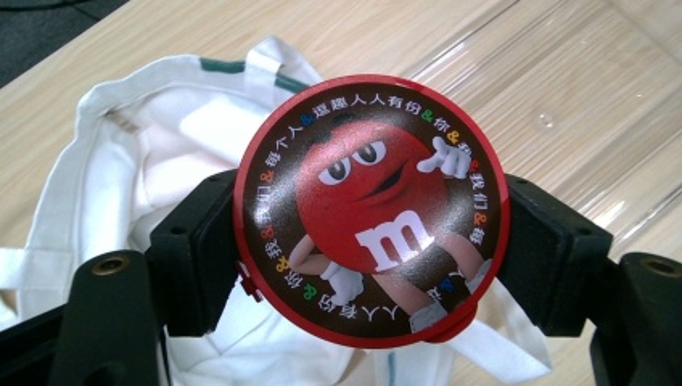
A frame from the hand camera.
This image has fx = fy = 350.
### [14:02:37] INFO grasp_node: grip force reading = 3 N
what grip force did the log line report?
the log reported a grip force of 3 N.

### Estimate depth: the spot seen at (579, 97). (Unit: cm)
30.2 centimeters

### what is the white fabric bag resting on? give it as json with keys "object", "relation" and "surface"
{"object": "white fabric bag", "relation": "on", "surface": "light wooden table"}

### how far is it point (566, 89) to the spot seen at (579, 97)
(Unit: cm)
1.3 centimeters

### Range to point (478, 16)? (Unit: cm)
32.3 centimeters

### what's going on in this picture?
a black gripper is holding a round red tin with a cartoon m&m character on it, above a white fabric bag on a light wooden table.

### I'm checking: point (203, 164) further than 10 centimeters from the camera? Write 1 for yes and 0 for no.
1

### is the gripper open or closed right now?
closed around an object

